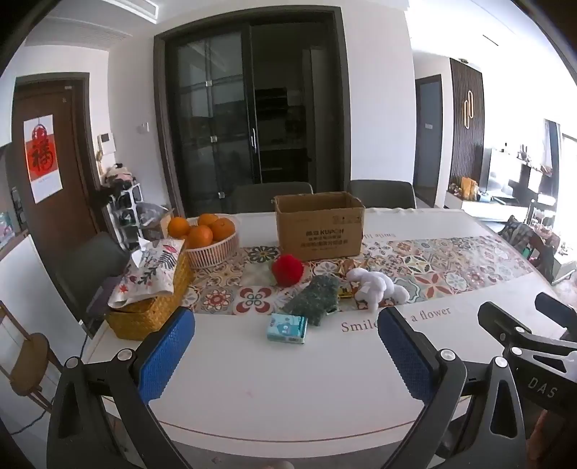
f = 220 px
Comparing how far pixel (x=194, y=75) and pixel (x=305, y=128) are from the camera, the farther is pixel (x=305, y=128).
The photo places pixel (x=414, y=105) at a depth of 1.34 m.
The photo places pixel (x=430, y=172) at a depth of 2.97 m.
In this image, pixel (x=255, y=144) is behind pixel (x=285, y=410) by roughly 1.39 m.
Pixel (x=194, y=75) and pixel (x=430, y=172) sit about 3.56 m from each other.
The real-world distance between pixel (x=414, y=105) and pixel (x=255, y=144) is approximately 1.40 m.
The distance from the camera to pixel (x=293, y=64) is 1.51 m.
